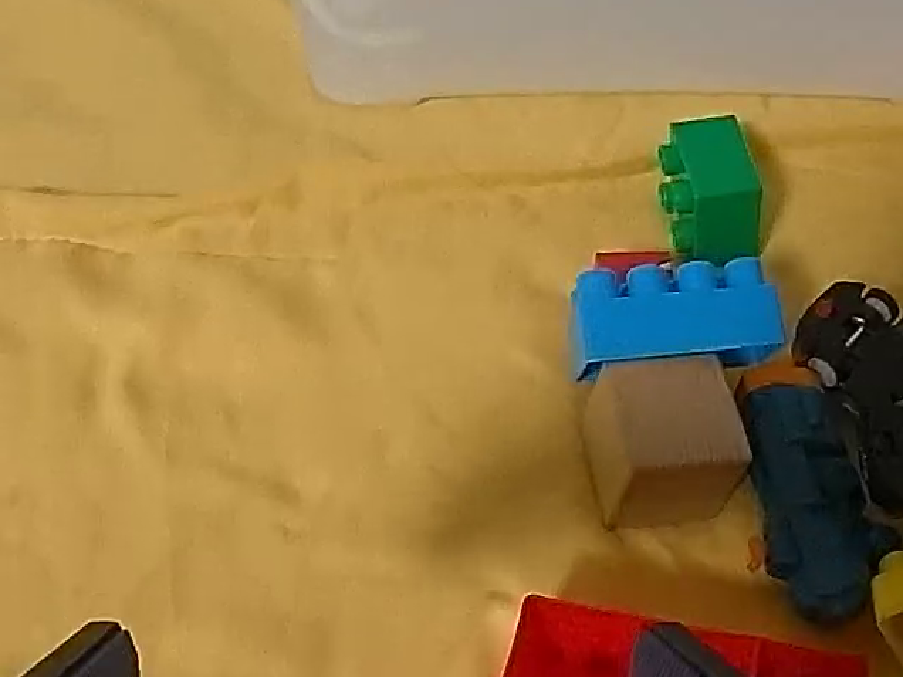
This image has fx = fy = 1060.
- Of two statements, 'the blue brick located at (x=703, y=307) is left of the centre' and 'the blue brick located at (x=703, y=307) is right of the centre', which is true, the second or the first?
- the second
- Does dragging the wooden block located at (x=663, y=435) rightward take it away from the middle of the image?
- yes
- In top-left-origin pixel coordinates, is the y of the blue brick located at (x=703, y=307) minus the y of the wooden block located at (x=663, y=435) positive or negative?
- negative
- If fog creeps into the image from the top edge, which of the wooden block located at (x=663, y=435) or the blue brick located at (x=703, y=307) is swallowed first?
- the blue brick
